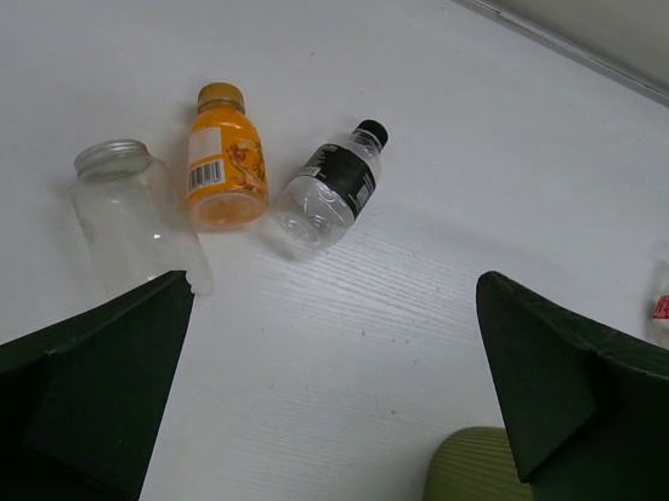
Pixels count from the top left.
If the black-labelled bottle seen at (333, 180) were mistakenly moved to exactly where the orange bottle seen at (226, 158) is, would it shift to the right or left?
A: left
B: right
A
In image pixel coordinates, with x growing rightward, does the orange bottle seen at (226, 158) have a larger x value than the black-labelled bottle seen at (333, 180)?
A: yes
B: no
B
